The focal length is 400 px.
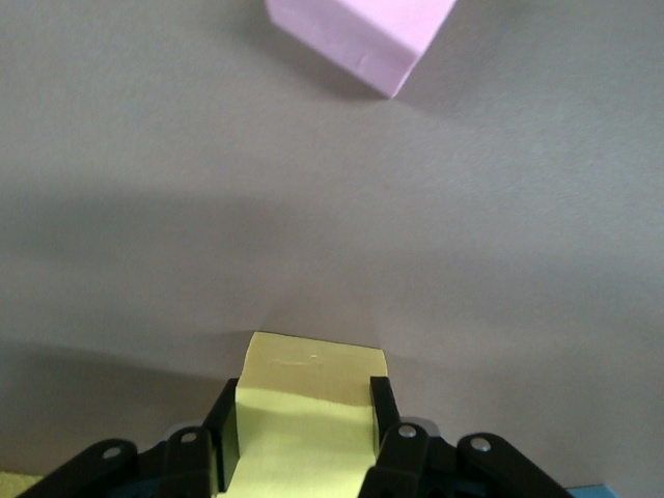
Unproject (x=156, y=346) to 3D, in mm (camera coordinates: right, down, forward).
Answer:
(-87, 47, 195)

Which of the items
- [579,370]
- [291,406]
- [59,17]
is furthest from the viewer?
[579,370]

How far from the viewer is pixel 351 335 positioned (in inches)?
7.67

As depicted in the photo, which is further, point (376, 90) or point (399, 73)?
point (376, 90)

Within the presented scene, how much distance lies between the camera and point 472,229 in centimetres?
18.7

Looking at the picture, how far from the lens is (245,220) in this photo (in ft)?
0.610

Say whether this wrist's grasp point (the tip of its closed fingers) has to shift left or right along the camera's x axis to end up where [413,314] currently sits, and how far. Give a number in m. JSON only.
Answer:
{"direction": "right", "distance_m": 0.049}

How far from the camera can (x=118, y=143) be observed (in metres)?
0.180

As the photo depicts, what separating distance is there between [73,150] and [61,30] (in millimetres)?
51

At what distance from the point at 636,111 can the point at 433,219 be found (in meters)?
0.103

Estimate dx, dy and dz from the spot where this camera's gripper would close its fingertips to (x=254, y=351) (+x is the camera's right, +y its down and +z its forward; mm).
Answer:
(-22, -19, 1)

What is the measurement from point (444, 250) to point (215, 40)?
0.139 m

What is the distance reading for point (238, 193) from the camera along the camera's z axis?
18.4cm

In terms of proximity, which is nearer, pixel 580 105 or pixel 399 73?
pixel 399 73

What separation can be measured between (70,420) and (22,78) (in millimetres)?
165

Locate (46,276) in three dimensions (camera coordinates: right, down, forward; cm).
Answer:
(-13.8, 1.2, 19.0)

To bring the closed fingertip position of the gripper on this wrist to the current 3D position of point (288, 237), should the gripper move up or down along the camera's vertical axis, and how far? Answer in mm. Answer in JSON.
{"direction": "up", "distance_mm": 66}

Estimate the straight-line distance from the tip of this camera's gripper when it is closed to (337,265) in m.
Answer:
0.060

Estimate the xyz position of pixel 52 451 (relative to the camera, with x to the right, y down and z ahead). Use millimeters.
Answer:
(-145, 103, 205)

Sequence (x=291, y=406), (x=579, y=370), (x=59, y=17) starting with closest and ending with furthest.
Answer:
(x=291, y=406) → (x=59, y=17) → (x=579, y=370)

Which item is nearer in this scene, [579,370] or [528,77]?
[528,77]

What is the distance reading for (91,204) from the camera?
185mm

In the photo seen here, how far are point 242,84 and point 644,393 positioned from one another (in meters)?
0.246

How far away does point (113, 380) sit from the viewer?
19.8 cm

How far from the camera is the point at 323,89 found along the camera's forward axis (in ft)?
0.581

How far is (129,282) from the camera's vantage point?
0.190 m
